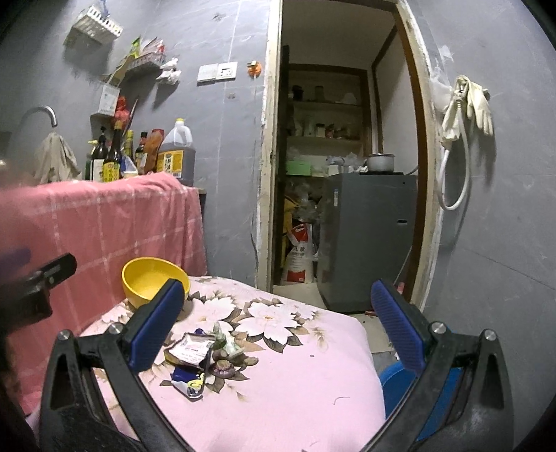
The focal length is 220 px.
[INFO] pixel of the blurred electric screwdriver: No blurred electric screwdriver visible.
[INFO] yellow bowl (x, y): column 153, row 279
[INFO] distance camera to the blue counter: Blue counter not found.
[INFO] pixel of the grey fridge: column 368, row 238
